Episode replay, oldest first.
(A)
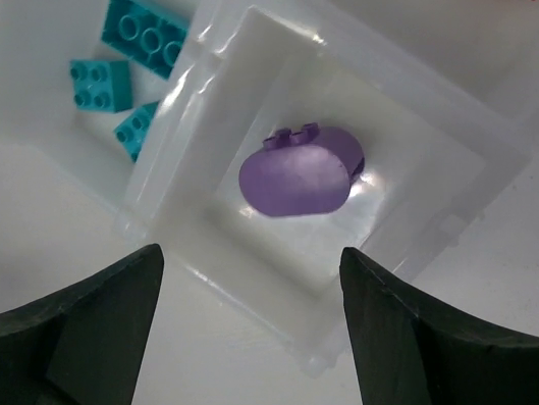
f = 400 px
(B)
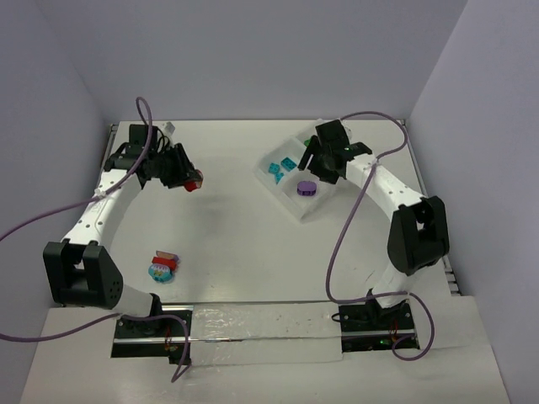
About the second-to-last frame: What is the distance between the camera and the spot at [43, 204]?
329 mm
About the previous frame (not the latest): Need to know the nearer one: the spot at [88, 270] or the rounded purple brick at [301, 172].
the rounded purple brick at [301, 172]
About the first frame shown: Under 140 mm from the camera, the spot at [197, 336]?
no
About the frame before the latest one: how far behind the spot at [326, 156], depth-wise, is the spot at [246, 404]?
127 mm
